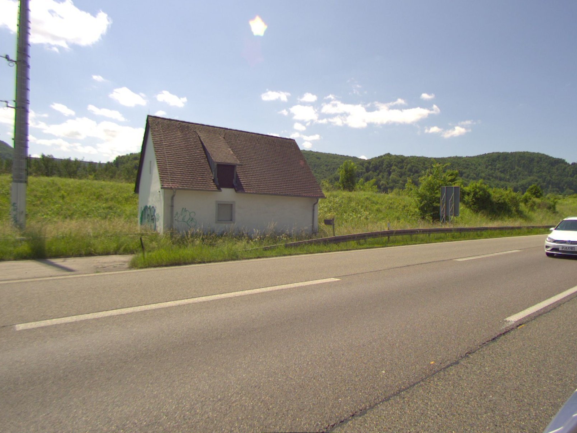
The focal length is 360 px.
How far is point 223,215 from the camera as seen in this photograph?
2050 cm

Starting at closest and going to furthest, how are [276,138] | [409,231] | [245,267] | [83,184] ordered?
1. [245,267]
2. [409,231]
3. [276,138]
4. [83,184]

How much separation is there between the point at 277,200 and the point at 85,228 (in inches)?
412

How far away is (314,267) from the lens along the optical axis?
10217mm

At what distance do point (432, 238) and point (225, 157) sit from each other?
12.7 m

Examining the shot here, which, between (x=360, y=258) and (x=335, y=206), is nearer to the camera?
(x=360, y=258)

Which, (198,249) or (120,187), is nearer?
(198,249)

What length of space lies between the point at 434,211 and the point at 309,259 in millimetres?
22278

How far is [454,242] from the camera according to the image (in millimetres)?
19619

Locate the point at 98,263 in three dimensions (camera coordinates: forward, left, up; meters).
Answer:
(11.65, 6.06, -1.46)

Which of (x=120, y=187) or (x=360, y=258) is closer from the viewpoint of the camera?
(x=360, y=258)

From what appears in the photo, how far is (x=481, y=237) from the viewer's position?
2361cm

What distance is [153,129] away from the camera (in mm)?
20569

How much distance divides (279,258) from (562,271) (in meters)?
8.30

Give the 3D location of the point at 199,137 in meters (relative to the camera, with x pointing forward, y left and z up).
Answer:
(21.71, 5.32, 4.60)

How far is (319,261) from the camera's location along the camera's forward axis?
11545mm

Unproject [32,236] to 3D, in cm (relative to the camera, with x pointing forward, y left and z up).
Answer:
(1427, 994, -75)

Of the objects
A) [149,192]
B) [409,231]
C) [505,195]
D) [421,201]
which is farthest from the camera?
[505,195]

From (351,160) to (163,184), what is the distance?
29190mm

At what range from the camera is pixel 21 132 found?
55.1 ft

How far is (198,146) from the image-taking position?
69.8ft

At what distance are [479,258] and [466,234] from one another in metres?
11.9

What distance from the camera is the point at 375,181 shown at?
48.3 m
